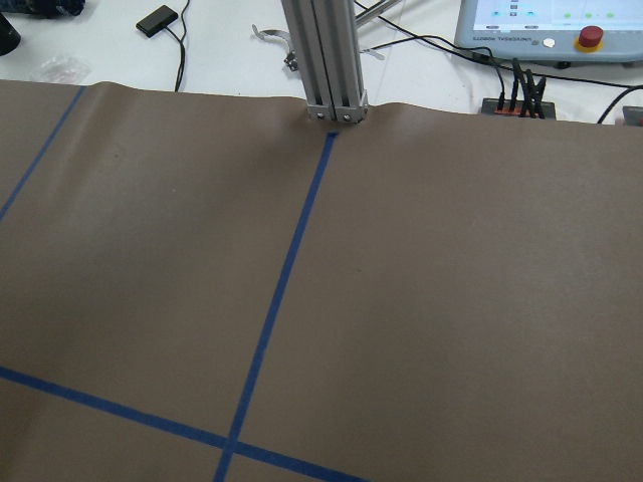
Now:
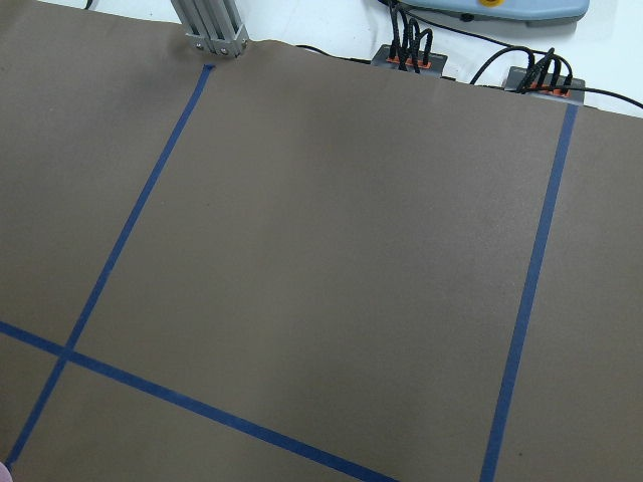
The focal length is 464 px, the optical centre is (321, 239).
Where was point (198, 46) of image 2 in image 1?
[319, 116]
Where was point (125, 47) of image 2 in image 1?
[240, 124]
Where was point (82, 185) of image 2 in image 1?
[220, 262]
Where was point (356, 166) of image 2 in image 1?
[509, 217]
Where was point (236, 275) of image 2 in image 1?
[405, 344]
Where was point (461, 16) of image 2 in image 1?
[558, 64]
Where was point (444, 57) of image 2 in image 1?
[551, 104]
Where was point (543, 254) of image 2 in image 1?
out of view
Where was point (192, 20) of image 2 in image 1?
[318, 90]
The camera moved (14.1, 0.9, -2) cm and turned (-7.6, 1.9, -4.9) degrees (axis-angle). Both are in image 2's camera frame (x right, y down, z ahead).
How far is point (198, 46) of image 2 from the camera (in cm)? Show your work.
In image 1: (319, 116)
Lens distortion: small
Without the rotation = (319, 116) rotated by (7.6, -1.9, 4.9) degrees = (317, 47)
Shift in x = 317 − 198 = 119 px
Pixels from centre = 317 − 321 = -4 px
Depth = (focal length × move right − pixels from centre × move ahead) ÷ shift = (464 × 14.1 − (-4) × (-2)) ÷ 119 = (6542.4 − 8) ÷ 119 = 6534.4 ÷ 119 = 54.9 cm
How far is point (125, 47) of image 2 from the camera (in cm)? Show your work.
In image 1: (240, 124)
Lens distortion: small
Without the rotation = (240, 124) rotated by (7.6, -1.9, 4.9) degrees = (233, 47)
Shift in x = 233 − 125 = 108 px
Pixels from centre = 233 − 321 = -88 px
Depth = (focal length × move right − pixels from centre × move ahead) ÷ shift = (464 × 14.1 − (-88) × (-2)) ÷ 108 = (6542.4 − 176) ÷ 108 = 6366.4 ÷ 108 = 58.9 cm
